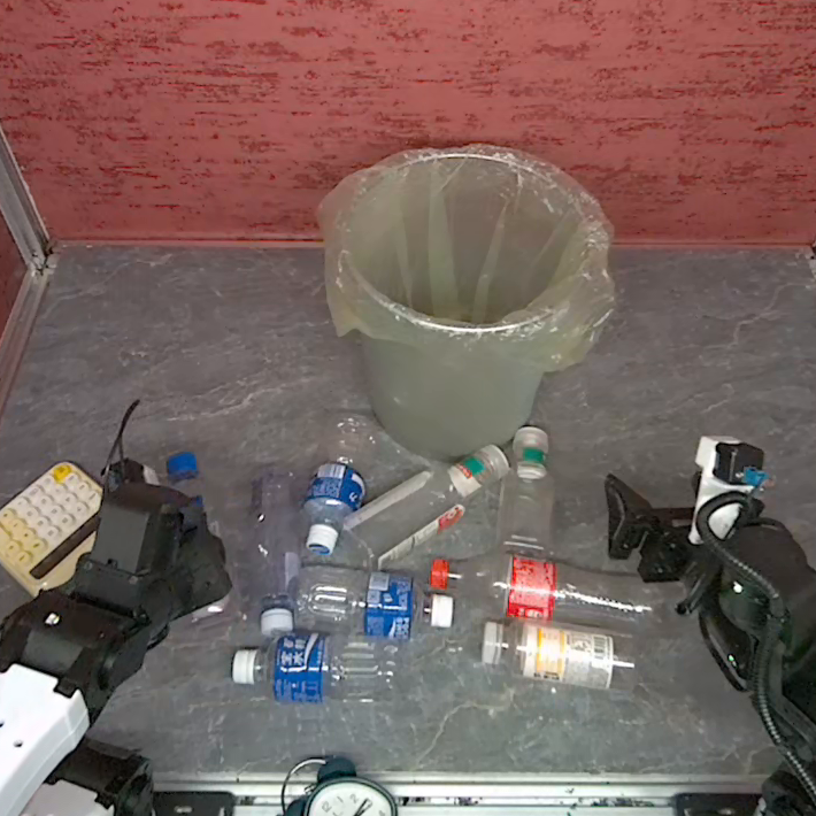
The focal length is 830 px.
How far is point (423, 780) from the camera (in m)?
0.805
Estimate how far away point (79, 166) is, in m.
1.170
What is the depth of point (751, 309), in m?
1.170
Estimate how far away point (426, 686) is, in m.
0.846
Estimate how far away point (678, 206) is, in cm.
121.1
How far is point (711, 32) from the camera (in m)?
0.988
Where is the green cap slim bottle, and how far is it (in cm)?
(420, 501), 96.7 cm
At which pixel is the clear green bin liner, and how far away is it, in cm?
(510, 247), 97.9 cm
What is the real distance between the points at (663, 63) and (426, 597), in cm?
69.1
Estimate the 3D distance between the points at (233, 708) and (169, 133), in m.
0.718
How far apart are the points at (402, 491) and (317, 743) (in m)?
0.270
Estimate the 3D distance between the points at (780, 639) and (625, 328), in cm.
59.6
